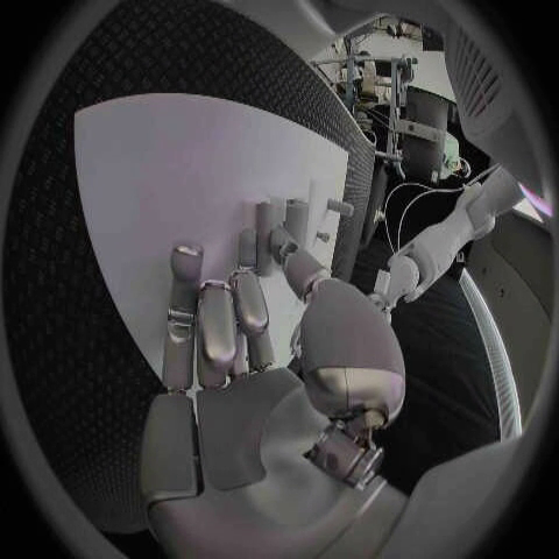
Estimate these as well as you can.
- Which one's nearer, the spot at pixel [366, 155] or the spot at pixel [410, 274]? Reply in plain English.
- The spot at pixel [410, 274] is nearer.
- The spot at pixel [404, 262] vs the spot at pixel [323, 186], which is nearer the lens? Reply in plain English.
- That would be the spot at pixel [323, 186].
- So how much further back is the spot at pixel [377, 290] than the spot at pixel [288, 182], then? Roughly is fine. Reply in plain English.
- 19 centimetres more distance.
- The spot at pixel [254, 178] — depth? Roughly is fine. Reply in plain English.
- Depth: 13 centimetres.
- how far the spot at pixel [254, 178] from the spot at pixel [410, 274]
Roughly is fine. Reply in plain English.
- About 38 centimetres apart.
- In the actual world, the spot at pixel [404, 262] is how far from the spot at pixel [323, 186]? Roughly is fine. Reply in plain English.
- approx 27 centimetres
